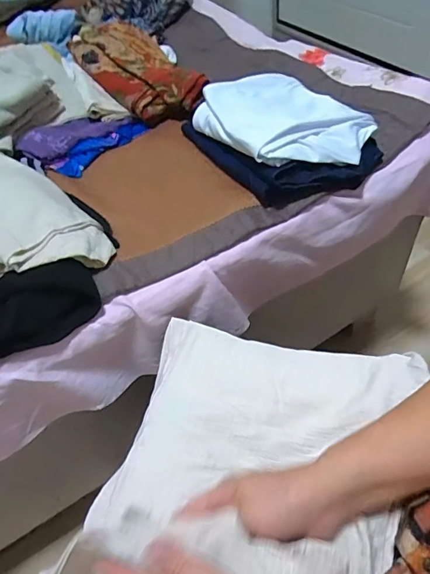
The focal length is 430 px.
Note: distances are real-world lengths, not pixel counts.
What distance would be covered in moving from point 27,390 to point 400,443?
391 mm

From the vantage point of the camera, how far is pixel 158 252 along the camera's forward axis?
1.738ft

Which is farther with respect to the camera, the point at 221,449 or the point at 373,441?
the point at 221,449

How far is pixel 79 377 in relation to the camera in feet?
1.720

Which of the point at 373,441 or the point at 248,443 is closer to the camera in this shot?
the point at 373,441

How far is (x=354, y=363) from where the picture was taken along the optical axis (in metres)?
0.461

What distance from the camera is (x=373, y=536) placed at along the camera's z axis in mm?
353

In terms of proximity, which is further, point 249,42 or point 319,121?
point 249,42

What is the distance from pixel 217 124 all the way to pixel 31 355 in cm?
41.2

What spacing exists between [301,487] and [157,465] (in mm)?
148

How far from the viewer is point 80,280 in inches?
19.47

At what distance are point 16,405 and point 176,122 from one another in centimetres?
50.4

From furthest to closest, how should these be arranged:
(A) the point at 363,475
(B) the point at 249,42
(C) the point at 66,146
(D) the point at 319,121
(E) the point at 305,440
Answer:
(B) the point at 249,42 > (C) the point at 66,146 > (D) the point at 319,121 > (E) the point at 305,440 > (A) the point at 363,475

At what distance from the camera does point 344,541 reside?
34.7cm

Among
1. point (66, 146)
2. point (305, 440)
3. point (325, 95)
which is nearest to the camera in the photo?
point (305, 440)

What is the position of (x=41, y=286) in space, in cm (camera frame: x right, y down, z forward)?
(-19.2, 0.0, 47.7)

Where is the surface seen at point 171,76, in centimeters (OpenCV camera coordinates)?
(-7.4, -35.9, 73.9)

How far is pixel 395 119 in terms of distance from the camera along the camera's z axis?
0.604m

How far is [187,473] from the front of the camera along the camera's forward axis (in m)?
0.405

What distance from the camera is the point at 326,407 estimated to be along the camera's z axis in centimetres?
41.5

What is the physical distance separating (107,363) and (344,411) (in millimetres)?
295

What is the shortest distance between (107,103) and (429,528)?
0.755 m

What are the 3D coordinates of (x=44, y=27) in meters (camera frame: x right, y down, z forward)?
(-0.348, -0.530, 0.884)
